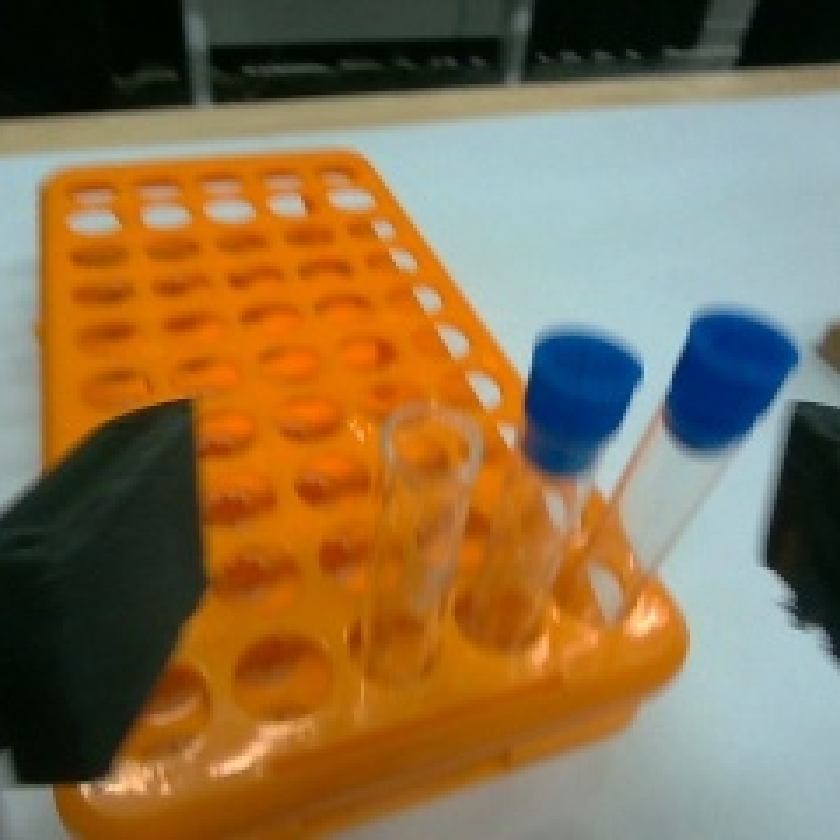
Please work out how wide the blue cap at pixel (x=740, y=358) is. [centimetres]
Answer: 1.4cm
Can you estimate how long the blue cap at pixel (x=740, y=358) is in centimetres?
Answer: 2.1cm
What's the distance to the orange rack at pixel (x=250, y=288) from the camera position in centimetres?
Answer: 23.6cm
How far does the blue cap at pixel (x=740, y=358) lie from the point of view of this shot in centimetres?
Answer: 11.1cm
